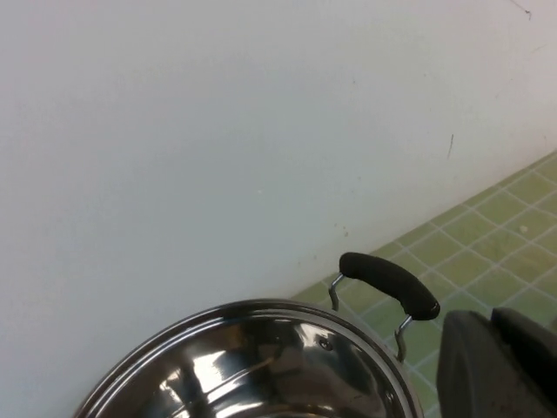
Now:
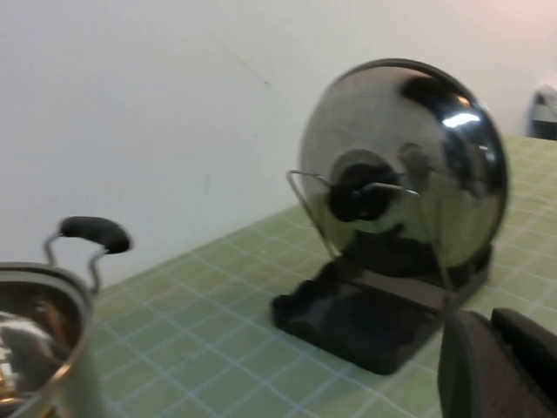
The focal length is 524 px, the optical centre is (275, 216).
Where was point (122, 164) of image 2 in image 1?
[367, 146]
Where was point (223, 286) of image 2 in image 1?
[483, 278]
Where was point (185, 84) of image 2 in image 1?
[439, 41]
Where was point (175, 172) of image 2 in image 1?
[420, 145]
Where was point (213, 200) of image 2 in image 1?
[459, 167]
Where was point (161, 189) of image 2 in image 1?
[405, 165]
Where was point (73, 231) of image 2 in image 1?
[356, 273]
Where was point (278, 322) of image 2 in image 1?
out of view
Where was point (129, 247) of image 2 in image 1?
[436, 312]
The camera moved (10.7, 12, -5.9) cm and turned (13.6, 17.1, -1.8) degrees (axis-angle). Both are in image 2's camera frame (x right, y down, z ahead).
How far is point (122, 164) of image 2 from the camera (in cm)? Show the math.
Match in image 1: (367, 146)
Lens distortion: small
Corrected for the turn = (367, 146) rotated by (-13.6, -17.1, 1.8) degrees = (209, 272)
Parallax in y = 272 - 164 = 108 px
Pixels from centre = 272 - 216 = 56 px
Depth = (focal length * move down - pixels from centre * move ahead) / parallax = (524 * 12 - 56 * (-5.9)) / 108 = (6288 - (-330.4)) / 108 = 6618.4 / 108 = 61.3 cm
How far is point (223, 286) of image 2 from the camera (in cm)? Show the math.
Match in image 1: (483, 278)
Lens distortion: small
Corrected for the turn = (483, 278) rotated by (-13.6, -17.1, 1.8) degrees = (319, 406)
Parallax in y = 406 - 286 = 120 px
Pixels from centre = 406 - 216 = 190 px
Depth = (focal length * move down - pixels from centre * move ahead) / parallax = (524 * 12 - 190 * (-5.9)) / 120 = (6288 - (-1121)) / 120 = 7409 / 120 = 61.7 cm
